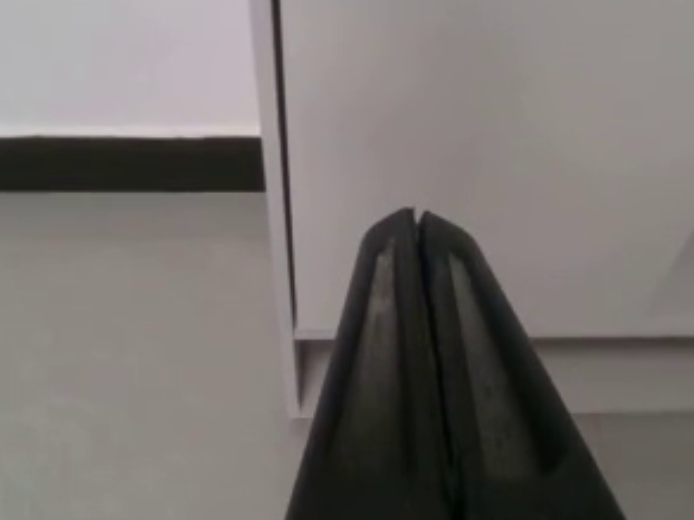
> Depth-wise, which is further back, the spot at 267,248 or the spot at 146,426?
Looks like the spot at 267,248.
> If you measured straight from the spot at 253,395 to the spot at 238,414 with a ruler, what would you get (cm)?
My estimate is 2.3 cm.
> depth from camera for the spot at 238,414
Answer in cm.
Roughly 71.4 cm.
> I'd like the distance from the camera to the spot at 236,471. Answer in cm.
It's 68.4 cm away.
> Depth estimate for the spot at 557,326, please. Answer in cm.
I'd estimate 58.9 cm.
